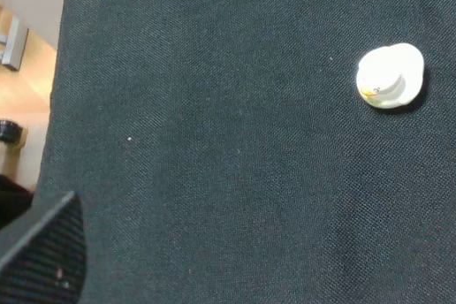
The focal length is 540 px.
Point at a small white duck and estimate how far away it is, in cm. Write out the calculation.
Position in the image: (391, 76)
Edges: (355, 84), (424, 70)
Apparent size = sqrt((424 - 355)**2 + (84 - 70)**2) = 70 px
Actual size ~ 5.0 cm
Distance from the camera = focal length * actual size / apparent size = 540 * 5.0 / 70 = 38.6 cm
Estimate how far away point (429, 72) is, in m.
0.396
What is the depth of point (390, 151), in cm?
37.9
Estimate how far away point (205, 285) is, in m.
0.366
